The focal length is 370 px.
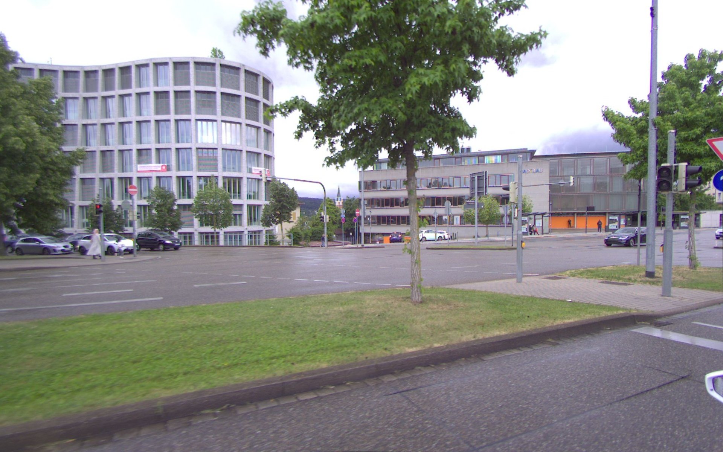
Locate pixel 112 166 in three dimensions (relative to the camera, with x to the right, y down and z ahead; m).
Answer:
(-34.04, -8.10, 50.11)

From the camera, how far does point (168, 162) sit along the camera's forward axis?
4970 cm

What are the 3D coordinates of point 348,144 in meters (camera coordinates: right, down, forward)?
(-0.28, -1.50, 6.88)

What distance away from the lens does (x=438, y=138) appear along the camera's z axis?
19.3ft

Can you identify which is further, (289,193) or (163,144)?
(163,144)

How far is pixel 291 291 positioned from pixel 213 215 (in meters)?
31.6

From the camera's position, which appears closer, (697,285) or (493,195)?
(697,285)

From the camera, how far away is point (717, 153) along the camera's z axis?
9.51 meters

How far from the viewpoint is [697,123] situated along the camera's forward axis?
11546mm

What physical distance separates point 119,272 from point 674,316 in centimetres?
1503

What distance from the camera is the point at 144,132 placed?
50.0 metres

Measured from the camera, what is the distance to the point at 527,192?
6052 cm

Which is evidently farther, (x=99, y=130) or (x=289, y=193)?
(x=99, y=130)

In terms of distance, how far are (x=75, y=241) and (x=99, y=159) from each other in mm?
29791

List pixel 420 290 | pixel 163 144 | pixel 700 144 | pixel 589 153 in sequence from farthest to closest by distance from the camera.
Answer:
pixel 589 153 > pixel 163 144 > pixel 700 144 > pixel 420 290

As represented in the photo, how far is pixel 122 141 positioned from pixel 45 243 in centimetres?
2754

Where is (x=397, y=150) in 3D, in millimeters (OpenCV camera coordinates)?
(637, -1426, 7021)

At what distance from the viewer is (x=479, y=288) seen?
347 inches

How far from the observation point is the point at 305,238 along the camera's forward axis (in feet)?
163

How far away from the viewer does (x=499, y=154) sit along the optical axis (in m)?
63.7

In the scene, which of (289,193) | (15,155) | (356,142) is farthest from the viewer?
(289,193)

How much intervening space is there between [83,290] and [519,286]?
35.4 feet

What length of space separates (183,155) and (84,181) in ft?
48.2
